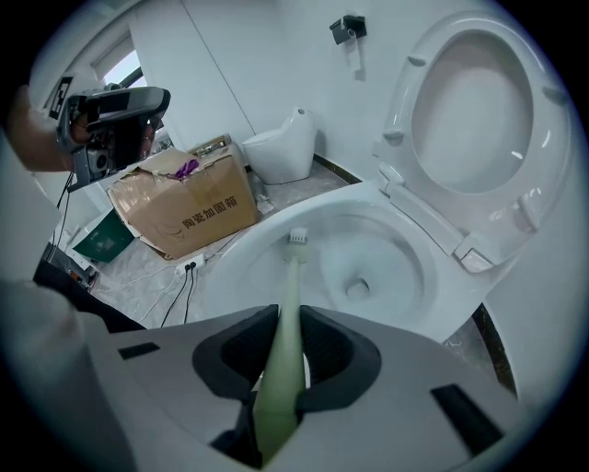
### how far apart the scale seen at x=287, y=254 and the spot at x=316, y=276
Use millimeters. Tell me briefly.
The camera can't see the scale from here.

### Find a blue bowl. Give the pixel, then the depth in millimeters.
I can't find the blue bowl in this picture.

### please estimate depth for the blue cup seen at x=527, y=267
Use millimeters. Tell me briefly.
I can't see the blue cup here.

